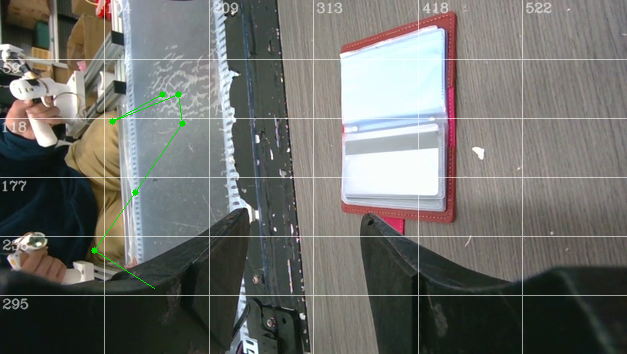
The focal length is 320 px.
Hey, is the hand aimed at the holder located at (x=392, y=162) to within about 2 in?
No.
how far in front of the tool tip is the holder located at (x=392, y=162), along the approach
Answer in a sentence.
Depth-wise, along the approach, the holder located at (x=392, y=162) lies in front of the fingers by 3.8 in.
